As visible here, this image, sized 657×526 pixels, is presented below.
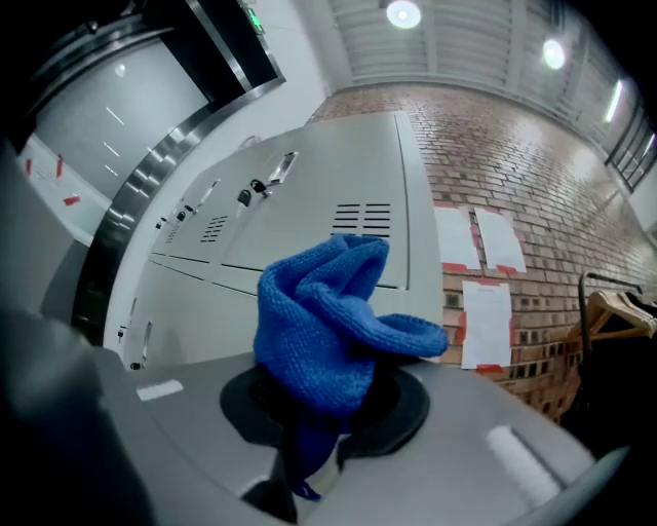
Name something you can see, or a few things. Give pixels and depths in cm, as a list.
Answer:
- vented door (339, 207): 19.3 cm
- cloth (329, 320): 6.0 cm

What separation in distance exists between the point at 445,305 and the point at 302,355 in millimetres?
585

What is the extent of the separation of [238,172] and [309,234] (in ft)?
1.207

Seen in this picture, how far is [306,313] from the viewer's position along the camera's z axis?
0.197 ft

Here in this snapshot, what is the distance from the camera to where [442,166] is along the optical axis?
715 mm

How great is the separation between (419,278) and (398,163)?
179mm

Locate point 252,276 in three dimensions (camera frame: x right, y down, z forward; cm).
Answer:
(-10.0, 1.9, 18.7)

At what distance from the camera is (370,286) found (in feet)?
0.306

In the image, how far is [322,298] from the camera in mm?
62

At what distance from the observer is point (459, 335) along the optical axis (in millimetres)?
401

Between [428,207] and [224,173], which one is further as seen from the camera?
[224,173]

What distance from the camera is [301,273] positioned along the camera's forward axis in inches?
2.99

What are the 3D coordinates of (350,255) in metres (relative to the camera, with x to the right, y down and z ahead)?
(0.011, -0.004, 0.082)

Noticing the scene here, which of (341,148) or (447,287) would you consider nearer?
(341,148)

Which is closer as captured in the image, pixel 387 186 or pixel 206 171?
pixel 387 186

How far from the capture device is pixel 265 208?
0.792 ft

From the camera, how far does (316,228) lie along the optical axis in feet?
0.619

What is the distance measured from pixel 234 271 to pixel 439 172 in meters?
1.059
